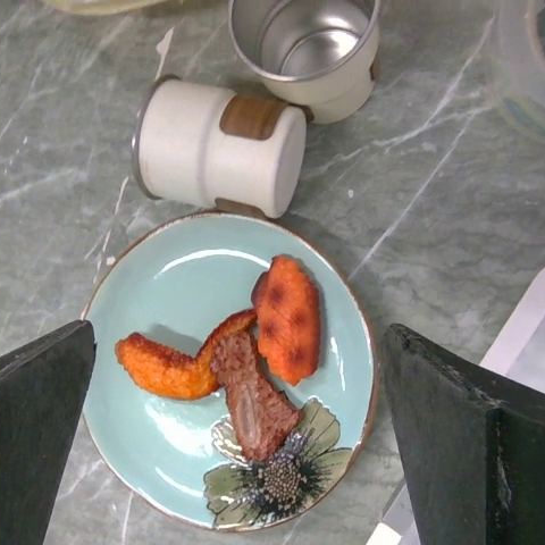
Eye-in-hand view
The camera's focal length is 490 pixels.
Which direction, right or left, is a sideways-moving arm going if it passes over the metal cup located at column 304, row 40 before the white cup located at column 217, row 139?
Left
If the metal cup located at column 304, row 40 slid into the white cup located at column 217, row 139, which way would the white cup located at column 217, row 139 get knocked from the camera's view, left or right?
Left
